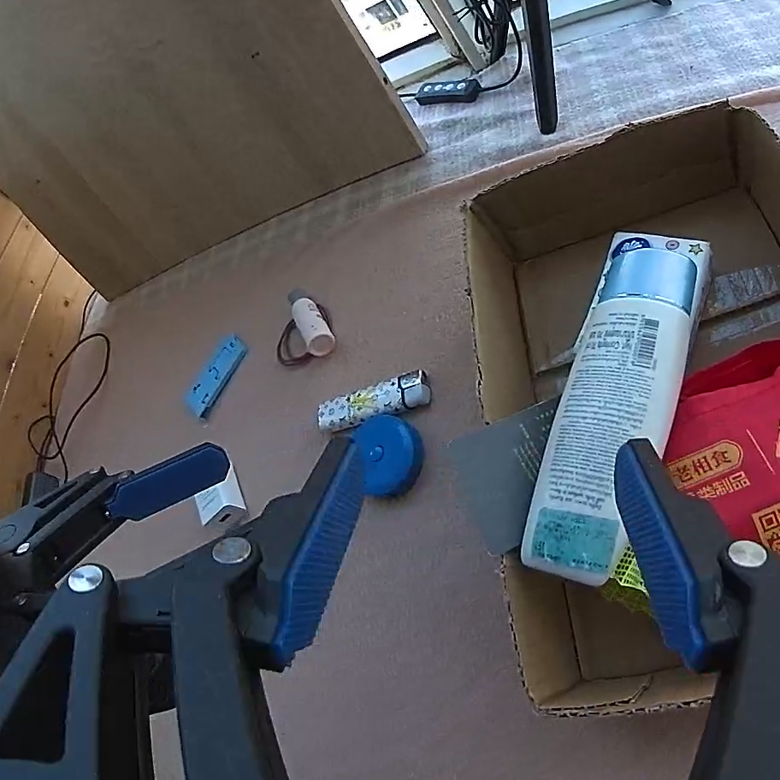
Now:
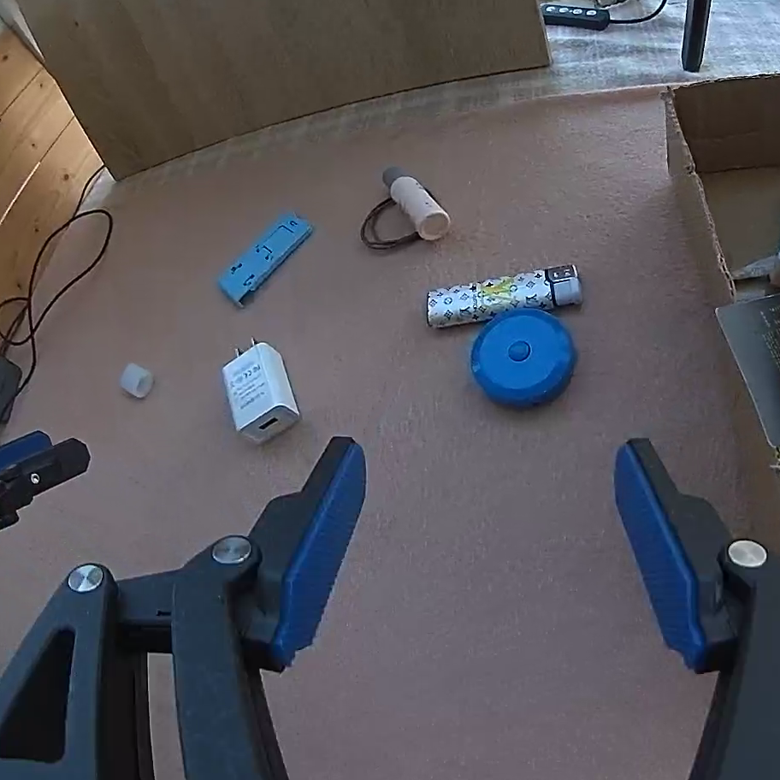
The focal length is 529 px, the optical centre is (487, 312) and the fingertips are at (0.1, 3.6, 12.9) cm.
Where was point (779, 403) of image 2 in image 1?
[515, 514]
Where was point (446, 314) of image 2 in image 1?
[331, 423]
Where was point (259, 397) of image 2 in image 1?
[213, 499]
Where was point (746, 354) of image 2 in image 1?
[490, 472]
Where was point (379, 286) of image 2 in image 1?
[291, 399]
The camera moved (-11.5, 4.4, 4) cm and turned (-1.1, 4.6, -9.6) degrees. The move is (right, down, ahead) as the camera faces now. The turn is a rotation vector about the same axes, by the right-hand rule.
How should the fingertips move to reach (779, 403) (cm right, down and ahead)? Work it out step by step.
In image 1: (515, 514)
Lens distortion: too large to triangulate
Depth by eye ≈ 15.5 cm
Right of the camera ≈ 9.7 cm
Down from the camera ≈ 3.0 cm
Offset = (right, down, depth) - fingertips = (9.7, 3.0, 15.5) - (0.1, 3.6, 12.9) = (9.6, -0.6, 2.6) cm
Between the fingers? no
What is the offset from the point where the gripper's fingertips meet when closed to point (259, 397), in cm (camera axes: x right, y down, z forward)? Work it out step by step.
In image 1: (213, 499)
Lens distortion: too large to triangulate
Depth by eye ≈ 26.4 cm
Right of the camera ≈ -12.3 cm
Down from the camera ≈ 4.6 cm
Offset = (right, down, depth) - fingertips = (-12.3, 4.6, 26.4) - (0.1, 3.6, 12.9) = (-12.4, 1.0, 13.5) cm
Between the fingers? no
